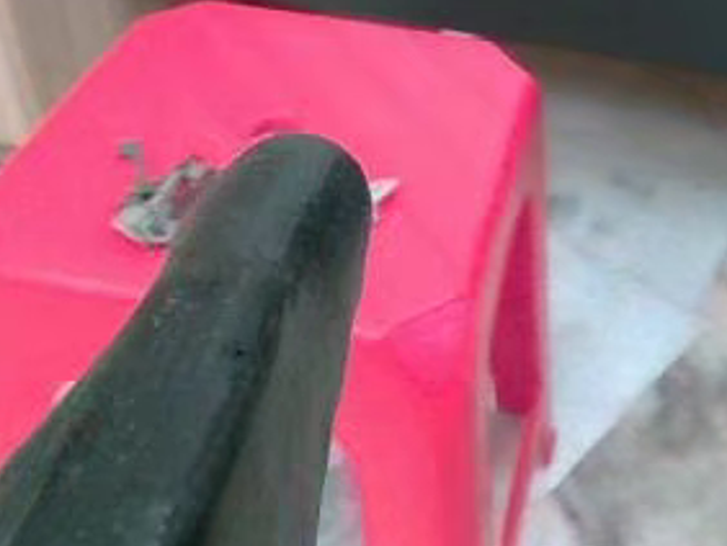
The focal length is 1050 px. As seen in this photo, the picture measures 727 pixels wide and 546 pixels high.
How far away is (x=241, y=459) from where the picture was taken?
0.217ft

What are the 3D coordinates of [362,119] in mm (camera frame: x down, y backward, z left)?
(-89, -612, 0)

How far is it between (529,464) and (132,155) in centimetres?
44.6

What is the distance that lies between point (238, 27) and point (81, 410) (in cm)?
64.1

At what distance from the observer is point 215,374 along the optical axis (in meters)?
0.069

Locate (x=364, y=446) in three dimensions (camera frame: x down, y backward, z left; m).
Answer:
(0.085, -0.537, -0.002)

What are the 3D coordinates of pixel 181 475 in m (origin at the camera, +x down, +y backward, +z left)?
(0.011, -0.063, 0.010)

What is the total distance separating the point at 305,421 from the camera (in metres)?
0.085

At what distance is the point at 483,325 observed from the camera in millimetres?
546

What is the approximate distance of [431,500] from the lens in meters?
0.558

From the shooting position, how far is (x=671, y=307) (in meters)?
1.100

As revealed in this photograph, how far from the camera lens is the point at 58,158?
0.595 metres

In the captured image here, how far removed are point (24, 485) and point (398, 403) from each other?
45.3 centimetres

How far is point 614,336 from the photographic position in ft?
3.530

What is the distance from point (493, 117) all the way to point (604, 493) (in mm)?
466

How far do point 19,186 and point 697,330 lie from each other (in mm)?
730

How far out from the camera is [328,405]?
0.099 m

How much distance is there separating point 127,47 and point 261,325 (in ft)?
2.070
